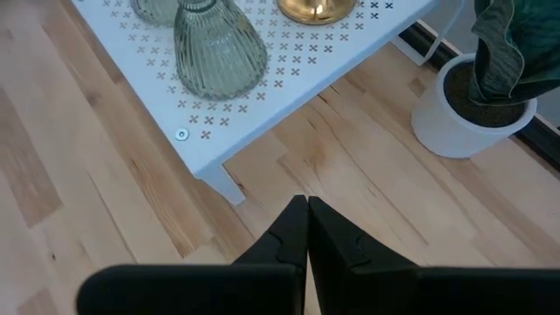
<question>Depth of point 66,245 from the viewer?
A. 334 mm B. 219 mm</question>
<answer>A. 334 mm</answer>
<question>Point 238,198 nearer to the lens than point 89,141?
A. No B. Yes</question>
<answer>B. Yes</answer>
<question>how far away is point 379,96 from the camera in this shot
A. 197 mm B. 375 mm</question>
<answer>B. 375 mm</answer>
<question>What's the range from the camera to point 185,178?
A. 353 mm B. 655 mm</question>
<answer>A. 353 mm</answer>
<question>How far off is point 285,184 from whoever took this picture?
A. 344 mm B. 717 mm</question>
<answer>A. 344 mm</answer>
<question>Camera distance of point 44,255?
A. 332 mm B. 210 mm C. 525 mm D. 831 mm</question>
<answer>A. 332 mm</answer>
